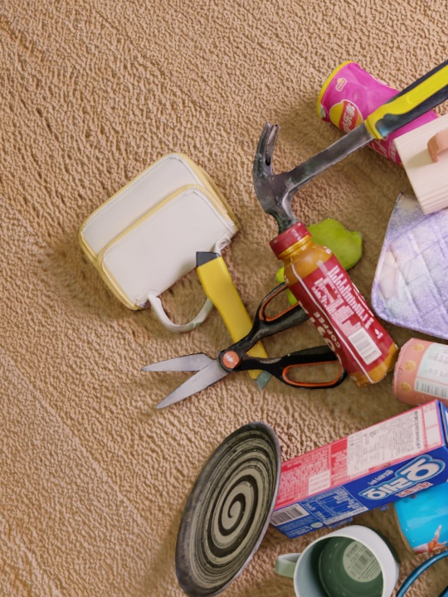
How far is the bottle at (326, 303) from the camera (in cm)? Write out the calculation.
Endpoints: (283, 232), (385, 377)
Real size ~ 17.8 cm
Size in pixels = sqrt((385 - 283)**2 + (377 - 232)**2) = 177 px
Focal length ~ 760 px
Depth = focal length * real size / size in pixels = 760 * 17.8 / 177 = 76.4 cm
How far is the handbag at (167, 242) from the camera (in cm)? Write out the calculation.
Endpoints: (106, 201), (203, 321)
Real size ~ 17.5 cm
Size in pixels = sqrt((203 - 106)**2 + (321 - 201)**2) = 154 px
Depth = focal length * real size / size in pixels = 760 * 17.5 / 154 = 86.4 cm
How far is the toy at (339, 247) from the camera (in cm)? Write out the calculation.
Endpoints: (277, 281), (357, 231)
Real size ~ 10.3 cm
Size in pixels = sqrt((357 - 277)**2 + (281 - 231)**2) = 94 px
Depth = focal length * real size / size in pixels = 760 * 10.3 / 94 = 83.3 cm
